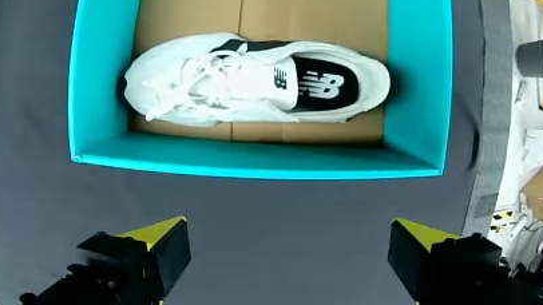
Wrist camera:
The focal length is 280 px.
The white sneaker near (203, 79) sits 26.4 cm from the camera.
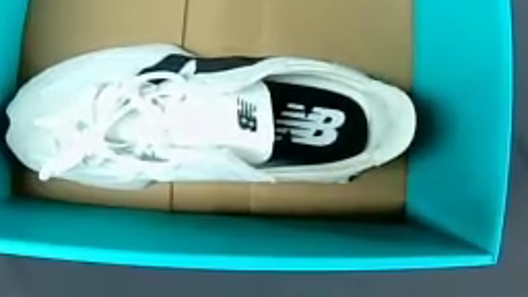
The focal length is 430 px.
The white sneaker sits 26.5 cm from the camera.
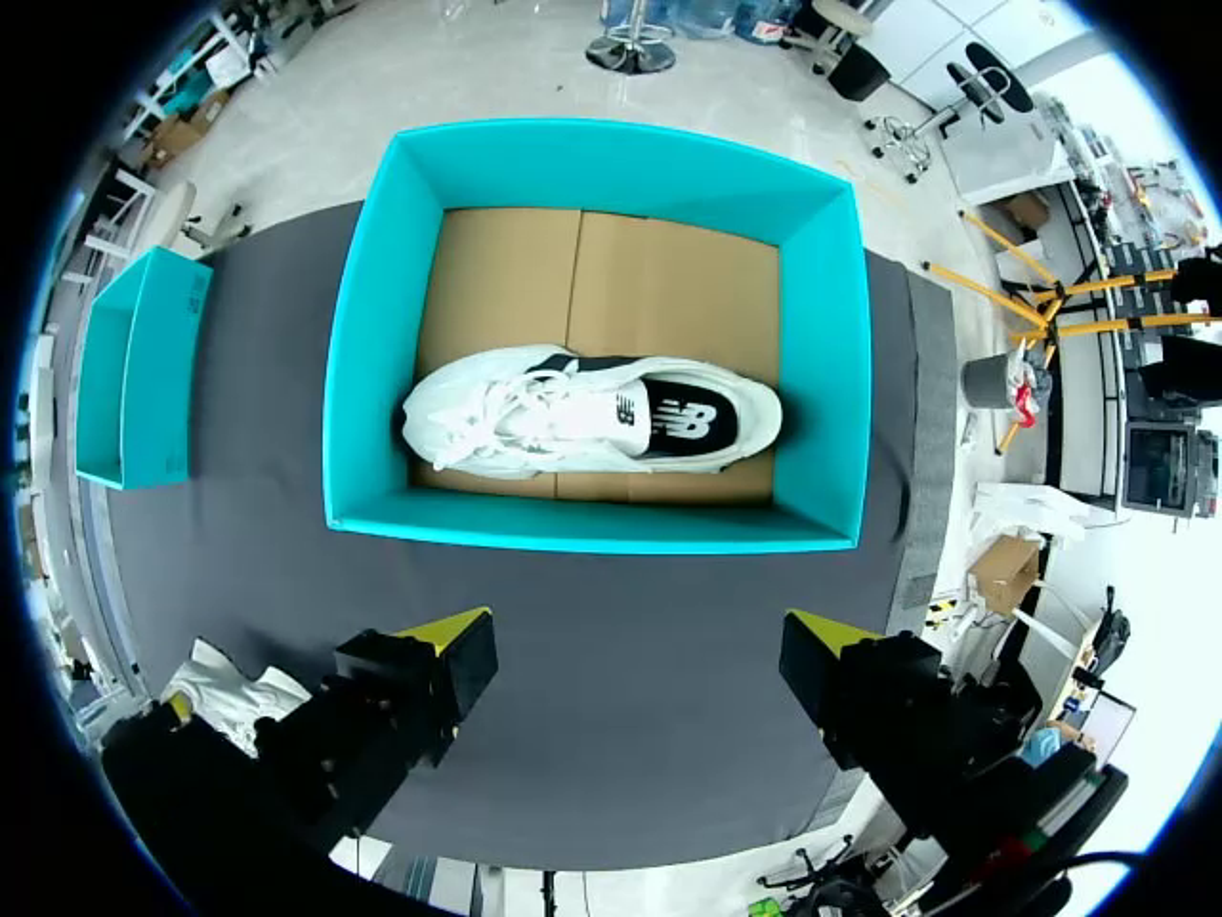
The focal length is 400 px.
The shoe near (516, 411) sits 26.5 cm from the camera.
